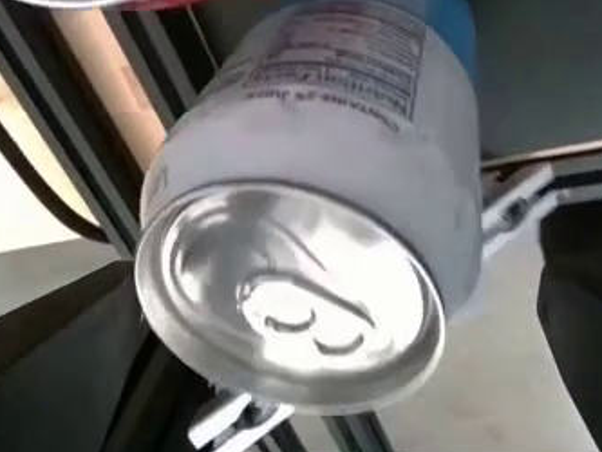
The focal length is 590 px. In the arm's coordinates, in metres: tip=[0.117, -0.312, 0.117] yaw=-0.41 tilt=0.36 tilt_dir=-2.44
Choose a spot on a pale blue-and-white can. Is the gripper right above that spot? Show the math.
Pale blue-and-white can: at (324, 196)
Going straight down, the gripper lands at: (339, 285)
Offset right in the image: about -0.003 m
Offset up in the image: about 0.025 m
Image right, in the arm's axes = (cos(yaw), sin(yaw)) = (cos(-0.41), sin(-0.41)) = (0.917, -0.399)
Image up, in the arm's axes = (-sin(yaw), cos(yaw)) = (0.399, 0.917)
Move = offset right * image right + offset up * image up = -0.003 * (0.917, -0.399) + 0.025 * (0.399, 0.917) = (0.007, 0.024) m
Target = tip + move = (0.117, -0.312) + (0.007, 0.024) = (0.124, -0.288) m
Length of the move = sqrt(0.007^2 + 0.024^2) = 0.025 m
Lined up (within 0.02 m)? 0.025 >= 0.02, so no
